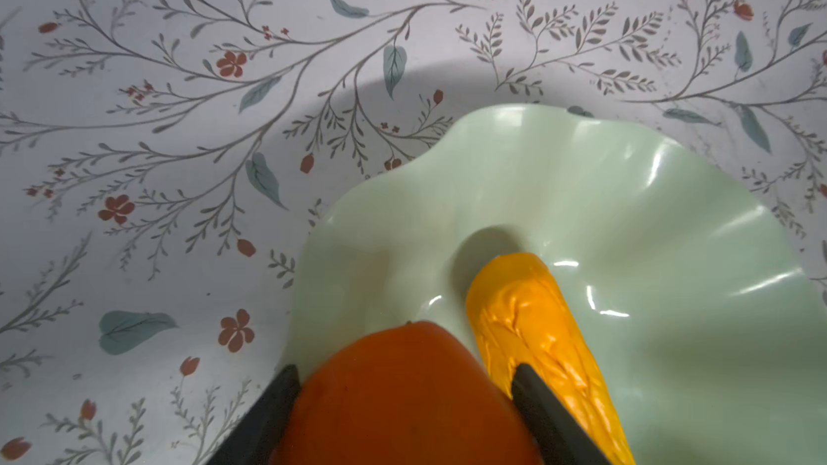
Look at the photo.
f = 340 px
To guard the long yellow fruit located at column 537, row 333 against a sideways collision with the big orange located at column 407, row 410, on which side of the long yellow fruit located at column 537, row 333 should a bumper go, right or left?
Left.
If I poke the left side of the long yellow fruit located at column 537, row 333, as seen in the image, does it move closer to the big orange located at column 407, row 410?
No.
